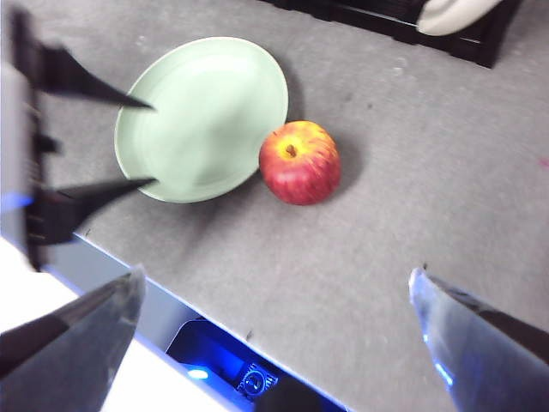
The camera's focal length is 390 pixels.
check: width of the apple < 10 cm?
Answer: Yes.
